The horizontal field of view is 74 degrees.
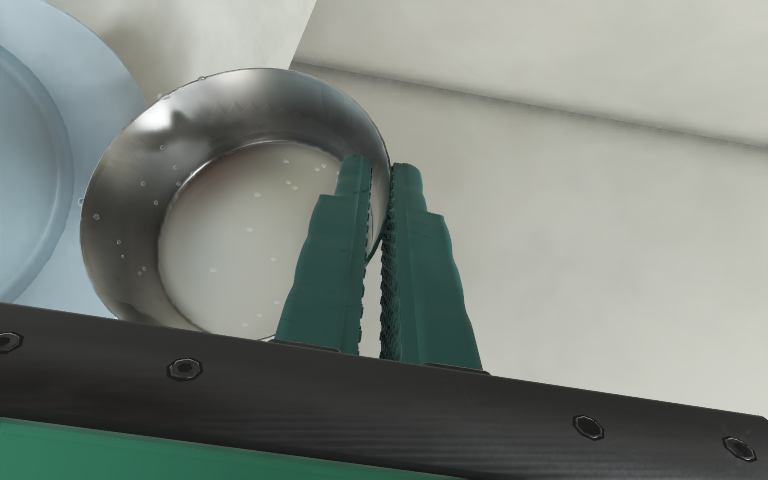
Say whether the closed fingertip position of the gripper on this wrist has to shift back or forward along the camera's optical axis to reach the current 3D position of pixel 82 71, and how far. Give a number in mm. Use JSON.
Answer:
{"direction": "forward", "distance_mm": 30}

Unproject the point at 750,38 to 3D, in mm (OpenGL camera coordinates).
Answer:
(351, 193, -491)

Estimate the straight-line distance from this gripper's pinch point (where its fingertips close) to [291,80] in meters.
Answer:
0.06

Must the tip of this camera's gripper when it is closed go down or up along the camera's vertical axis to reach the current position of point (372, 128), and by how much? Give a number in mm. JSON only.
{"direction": "up", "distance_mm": 22}

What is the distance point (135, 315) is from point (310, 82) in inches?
4.49

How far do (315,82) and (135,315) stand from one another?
0.376ft

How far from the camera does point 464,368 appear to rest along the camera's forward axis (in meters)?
0.10

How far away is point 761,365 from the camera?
568 mm

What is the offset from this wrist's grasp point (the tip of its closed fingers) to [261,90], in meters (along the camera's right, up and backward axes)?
(-0.051, 0.044, -0.017)

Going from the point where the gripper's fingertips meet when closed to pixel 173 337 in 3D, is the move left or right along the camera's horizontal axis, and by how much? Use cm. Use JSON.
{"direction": "left", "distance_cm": 2.8}

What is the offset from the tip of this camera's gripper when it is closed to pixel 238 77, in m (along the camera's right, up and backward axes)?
(-0.060, 0.048, -0.012)

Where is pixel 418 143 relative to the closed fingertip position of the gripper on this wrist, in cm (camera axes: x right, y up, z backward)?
(5.1, 11.5, -51.5)

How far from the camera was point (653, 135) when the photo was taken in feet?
2.19

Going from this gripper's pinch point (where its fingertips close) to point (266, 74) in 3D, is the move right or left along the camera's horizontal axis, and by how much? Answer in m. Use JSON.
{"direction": "left", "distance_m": 0.047}

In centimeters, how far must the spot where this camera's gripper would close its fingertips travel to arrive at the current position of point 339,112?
3.7

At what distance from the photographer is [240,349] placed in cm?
7.6

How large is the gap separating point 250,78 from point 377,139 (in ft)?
0.22

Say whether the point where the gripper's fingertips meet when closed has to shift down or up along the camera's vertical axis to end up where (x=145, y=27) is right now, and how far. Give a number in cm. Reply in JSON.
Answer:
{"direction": "up", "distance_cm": 11.0}

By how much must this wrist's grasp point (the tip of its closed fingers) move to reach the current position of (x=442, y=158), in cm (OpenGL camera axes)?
(8.4, 9.2, -50.2)

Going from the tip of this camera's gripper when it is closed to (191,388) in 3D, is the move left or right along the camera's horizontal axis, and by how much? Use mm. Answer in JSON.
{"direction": "left", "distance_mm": 23}
